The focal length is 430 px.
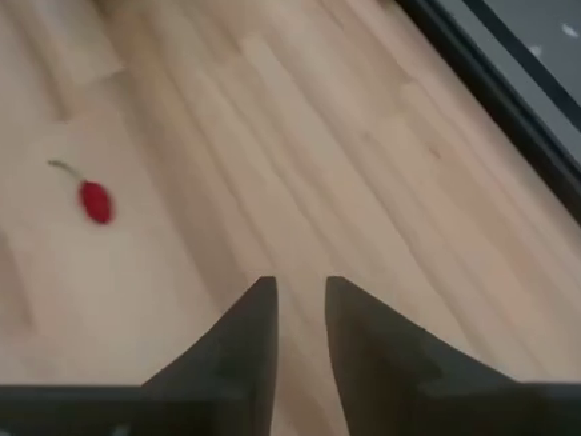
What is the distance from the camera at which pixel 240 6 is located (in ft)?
1.261

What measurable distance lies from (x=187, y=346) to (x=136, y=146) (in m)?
0.156

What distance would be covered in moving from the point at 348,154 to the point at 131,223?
175 millimetres

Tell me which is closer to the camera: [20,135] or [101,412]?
[101,412]

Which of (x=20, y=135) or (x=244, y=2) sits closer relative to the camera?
(x=20, y=135)

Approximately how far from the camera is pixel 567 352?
12.38 inches

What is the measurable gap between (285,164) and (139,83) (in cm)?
13.9

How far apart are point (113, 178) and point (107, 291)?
0.281 feet

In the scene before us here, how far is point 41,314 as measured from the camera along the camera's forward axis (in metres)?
0.279

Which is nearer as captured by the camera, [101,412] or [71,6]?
[101,412]

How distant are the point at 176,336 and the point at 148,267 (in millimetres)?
52

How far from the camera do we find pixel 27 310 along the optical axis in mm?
279

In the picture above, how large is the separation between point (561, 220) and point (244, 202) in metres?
0.250

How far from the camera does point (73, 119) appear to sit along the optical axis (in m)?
0.329

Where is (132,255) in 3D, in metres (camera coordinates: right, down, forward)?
(-0.112, 0.026, 0.299)

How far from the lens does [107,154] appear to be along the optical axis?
0.322m

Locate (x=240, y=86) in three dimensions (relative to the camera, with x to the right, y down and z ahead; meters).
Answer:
(-0.042, -0.110, 0.357)

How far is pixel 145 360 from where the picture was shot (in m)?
0.278

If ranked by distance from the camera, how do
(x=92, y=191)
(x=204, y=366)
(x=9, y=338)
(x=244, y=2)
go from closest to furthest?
(x=204, y=366) → (x=9, y=338) → (x=92, y=191) → (x=244, y=2)

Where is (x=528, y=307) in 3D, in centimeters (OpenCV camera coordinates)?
(17.2, 6.5, 32.2)

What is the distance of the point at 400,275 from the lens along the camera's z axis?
319mm

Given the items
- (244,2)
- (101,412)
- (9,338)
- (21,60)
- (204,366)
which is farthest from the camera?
(244,2)

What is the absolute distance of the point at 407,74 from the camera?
0.380 meters
